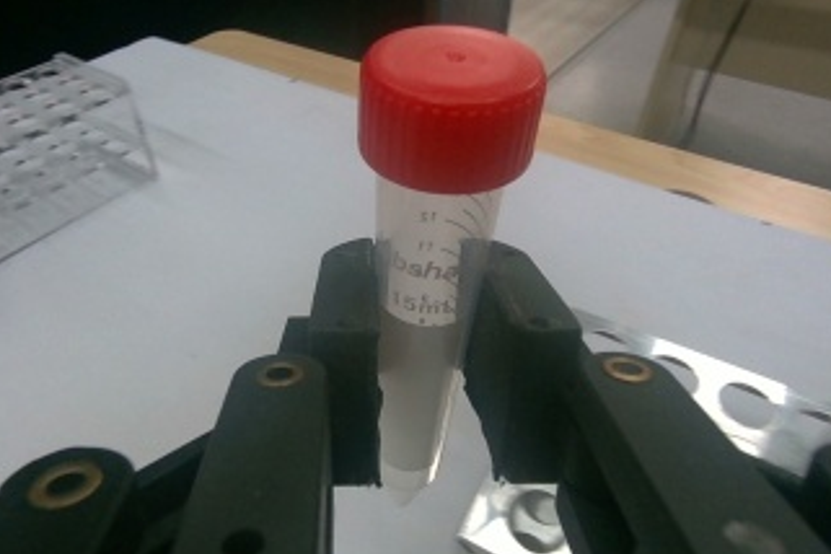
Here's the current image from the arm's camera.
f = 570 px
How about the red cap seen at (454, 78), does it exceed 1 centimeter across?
yep

